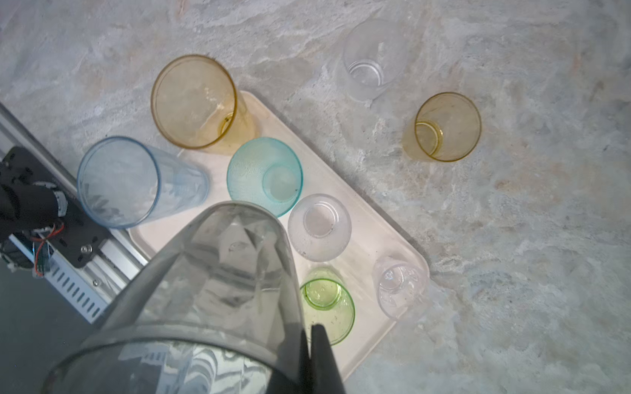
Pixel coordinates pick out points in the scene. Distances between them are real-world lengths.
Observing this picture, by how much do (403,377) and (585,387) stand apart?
25.2cm

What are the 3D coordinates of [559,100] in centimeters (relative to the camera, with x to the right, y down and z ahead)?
(34.9, -12.9, 37.6)

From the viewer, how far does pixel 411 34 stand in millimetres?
379

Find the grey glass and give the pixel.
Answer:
(203, 301)

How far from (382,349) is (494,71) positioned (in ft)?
1.36

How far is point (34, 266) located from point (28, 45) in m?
0.33

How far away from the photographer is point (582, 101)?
1.231ft

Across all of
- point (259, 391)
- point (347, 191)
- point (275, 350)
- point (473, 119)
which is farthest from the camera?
point (347, 191)

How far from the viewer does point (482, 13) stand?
37.8 cm

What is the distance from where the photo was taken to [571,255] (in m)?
0.37

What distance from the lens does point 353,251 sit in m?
0.38

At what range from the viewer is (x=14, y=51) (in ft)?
1.28

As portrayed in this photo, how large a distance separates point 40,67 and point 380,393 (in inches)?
27.84

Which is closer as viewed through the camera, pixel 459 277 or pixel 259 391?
pixel 259 391

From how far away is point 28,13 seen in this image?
0.39 metres

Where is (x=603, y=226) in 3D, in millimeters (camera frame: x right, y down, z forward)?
(406, 38, 373)

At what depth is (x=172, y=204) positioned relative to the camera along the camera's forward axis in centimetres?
27.8

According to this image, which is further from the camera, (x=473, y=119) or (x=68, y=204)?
(x=68, y=204)
